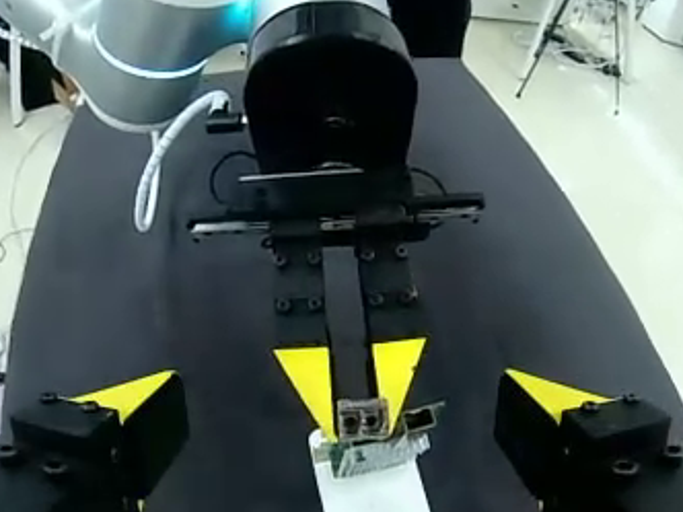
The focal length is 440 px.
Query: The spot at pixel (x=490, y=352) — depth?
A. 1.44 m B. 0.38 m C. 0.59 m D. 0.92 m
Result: B. 0.38 m
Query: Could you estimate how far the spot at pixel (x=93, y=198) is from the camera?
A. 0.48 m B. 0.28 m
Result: A. 0.48 m
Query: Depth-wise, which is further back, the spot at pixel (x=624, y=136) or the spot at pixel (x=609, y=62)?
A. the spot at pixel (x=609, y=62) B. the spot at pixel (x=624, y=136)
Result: A. the spot at pixel (x=609, y=62)
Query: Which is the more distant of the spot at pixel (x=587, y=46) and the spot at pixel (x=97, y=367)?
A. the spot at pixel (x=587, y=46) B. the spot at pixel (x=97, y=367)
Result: A. the spot at pixel (x=587, y=46)
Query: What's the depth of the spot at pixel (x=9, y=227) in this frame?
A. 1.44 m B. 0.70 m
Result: A. 1.44 m
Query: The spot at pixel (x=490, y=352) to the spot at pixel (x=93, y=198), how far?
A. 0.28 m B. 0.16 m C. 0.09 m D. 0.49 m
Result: D. 0.49 m
